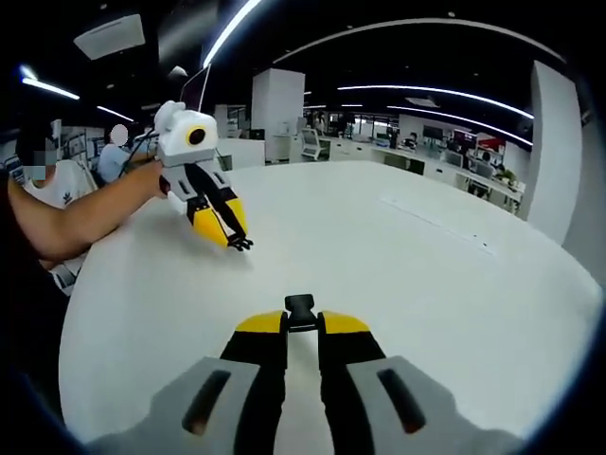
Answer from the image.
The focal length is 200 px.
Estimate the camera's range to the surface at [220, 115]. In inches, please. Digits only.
193.6

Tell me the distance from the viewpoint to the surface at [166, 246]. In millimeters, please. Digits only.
231

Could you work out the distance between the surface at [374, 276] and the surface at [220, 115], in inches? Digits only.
249.2

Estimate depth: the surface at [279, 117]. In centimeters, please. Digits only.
417.0

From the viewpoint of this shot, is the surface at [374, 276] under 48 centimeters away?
Yep

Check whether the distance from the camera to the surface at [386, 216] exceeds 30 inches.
Nope

